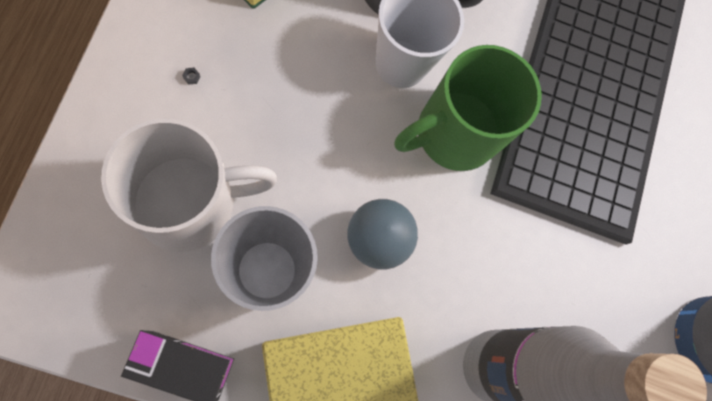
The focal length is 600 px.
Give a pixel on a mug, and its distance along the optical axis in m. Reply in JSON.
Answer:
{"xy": [481, 101], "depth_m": 0.544}

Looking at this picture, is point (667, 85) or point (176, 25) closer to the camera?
point (176, 25)

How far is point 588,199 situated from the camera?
0.523 meters

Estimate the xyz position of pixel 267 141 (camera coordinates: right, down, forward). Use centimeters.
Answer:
(-7.6, -5.0, 51.6)

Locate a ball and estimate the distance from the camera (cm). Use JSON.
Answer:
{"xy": [382, 233], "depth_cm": 45.3}

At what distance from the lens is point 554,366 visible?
346 mm

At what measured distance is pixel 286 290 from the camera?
0.484 m

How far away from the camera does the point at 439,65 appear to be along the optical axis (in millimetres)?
553

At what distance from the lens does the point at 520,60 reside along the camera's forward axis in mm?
462

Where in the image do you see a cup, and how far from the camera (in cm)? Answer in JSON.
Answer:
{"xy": [264, 258], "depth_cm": 49.0}

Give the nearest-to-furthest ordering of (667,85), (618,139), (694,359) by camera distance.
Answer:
1. (694,359)
2. (618,139)
3. (667,85)

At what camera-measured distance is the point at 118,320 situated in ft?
1.540

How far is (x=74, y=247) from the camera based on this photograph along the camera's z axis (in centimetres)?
47.8

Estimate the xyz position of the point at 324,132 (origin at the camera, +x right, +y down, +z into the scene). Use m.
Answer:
(-0.027, -0.060, 0.525)

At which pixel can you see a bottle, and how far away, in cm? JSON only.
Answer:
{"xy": [578, 375], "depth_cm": 32.9}

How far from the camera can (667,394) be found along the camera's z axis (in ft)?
0.895

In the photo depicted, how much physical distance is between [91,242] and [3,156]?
617 millimetres

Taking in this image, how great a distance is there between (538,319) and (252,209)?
262 mm

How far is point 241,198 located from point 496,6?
0.304 m

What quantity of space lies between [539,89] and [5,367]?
1259 mm
